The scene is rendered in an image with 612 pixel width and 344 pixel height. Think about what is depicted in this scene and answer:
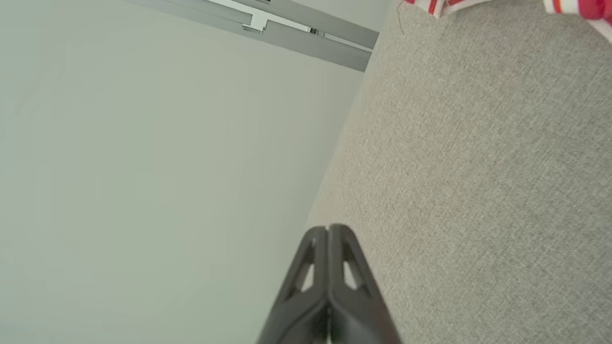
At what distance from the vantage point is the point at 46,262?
0.958 metres

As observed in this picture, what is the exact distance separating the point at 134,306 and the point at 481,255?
3.449 feet

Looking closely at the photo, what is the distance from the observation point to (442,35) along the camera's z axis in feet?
0.944

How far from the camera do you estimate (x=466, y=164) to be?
0.753 ft

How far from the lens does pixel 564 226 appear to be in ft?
0.544

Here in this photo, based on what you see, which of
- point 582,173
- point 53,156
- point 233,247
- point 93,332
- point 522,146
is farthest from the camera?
point 93,332

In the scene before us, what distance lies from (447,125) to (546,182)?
3.35 inches

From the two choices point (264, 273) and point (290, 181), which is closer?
point (290, 181)

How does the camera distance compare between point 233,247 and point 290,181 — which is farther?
point 233,247

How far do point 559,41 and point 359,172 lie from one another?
0.212 metres

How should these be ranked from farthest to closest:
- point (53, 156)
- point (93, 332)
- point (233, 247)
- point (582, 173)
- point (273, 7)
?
point (93, 332) > point (233, 247) > point (53, 156) > point (273, 7) > point (582, 173)

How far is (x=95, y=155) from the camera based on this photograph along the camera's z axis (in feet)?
2.731

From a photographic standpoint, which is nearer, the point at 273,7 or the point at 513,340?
the point at 513,340

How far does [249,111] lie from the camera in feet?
2.656

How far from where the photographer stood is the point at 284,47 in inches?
29.68

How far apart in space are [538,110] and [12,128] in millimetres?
900

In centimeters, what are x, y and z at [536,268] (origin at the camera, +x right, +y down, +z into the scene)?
(10.1, 4.2, 17.4)

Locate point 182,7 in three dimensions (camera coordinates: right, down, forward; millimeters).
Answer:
(-206, -275, 709)

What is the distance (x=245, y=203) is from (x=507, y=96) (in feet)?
2.475

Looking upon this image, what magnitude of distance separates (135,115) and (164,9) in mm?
206

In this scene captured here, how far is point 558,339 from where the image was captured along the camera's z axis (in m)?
0.158

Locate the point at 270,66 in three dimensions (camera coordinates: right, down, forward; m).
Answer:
(-0.064, -0.193, 0.769)

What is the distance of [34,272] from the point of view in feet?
3.187
